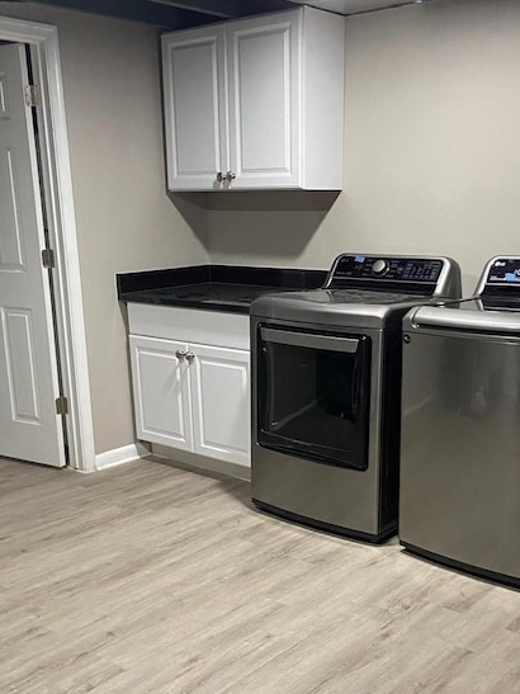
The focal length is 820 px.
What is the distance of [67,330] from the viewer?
4114mm

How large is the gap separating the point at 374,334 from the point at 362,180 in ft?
3.91

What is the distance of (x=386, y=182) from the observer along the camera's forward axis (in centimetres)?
386

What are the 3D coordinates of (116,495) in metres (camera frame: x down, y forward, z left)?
(0.70, 3.86, 0.68)

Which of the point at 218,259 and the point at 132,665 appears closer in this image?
the point at 132,665

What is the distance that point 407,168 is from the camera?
149 inches

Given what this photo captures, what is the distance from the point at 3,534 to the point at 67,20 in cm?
236

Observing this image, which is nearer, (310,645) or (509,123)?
(310,645)

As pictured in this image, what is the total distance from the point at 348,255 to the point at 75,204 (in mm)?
1336

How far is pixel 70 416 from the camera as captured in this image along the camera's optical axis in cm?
421

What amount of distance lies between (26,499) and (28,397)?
634 millimetres

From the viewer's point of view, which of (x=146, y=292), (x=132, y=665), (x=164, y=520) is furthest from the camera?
(x=146, y=292)

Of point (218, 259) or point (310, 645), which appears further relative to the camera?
point (218, 259)

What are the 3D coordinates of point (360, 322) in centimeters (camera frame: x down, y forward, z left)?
(-9, 305, -37)

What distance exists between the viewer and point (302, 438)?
10.9ft

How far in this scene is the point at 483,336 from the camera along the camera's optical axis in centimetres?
269

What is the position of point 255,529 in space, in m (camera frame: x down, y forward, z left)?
(0.76, 3.38, 0.02)

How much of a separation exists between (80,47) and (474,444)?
267cm

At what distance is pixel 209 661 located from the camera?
2398 millimetres

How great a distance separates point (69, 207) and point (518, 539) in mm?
2567

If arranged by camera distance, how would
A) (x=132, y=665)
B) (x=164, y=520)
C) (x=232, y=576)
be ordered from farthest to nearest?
(x=164, y=520) → (x=232, y=576) → (x=132, y=665)

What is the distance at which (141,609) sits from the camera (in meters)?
2.73

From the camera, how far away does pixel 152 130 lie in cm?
438
